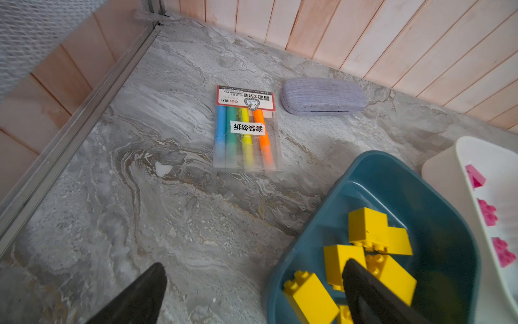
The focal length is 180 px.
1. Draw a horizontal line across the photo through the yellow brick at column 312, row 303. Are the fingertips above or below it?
Above.
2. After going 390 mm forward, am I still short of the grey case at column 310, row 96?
No.
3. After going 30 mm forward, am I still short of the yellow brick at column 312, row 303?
Yes.
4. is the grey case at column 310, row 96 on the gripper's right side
Yes.
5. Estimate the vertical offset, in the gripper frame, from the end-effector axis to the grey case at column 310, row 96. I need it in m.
0.052 m up.
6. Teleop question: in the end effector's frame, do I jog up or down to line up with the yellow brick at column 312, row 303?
Down.
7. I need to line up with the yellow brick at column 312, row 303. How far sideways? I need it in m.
0.059 m to the right.
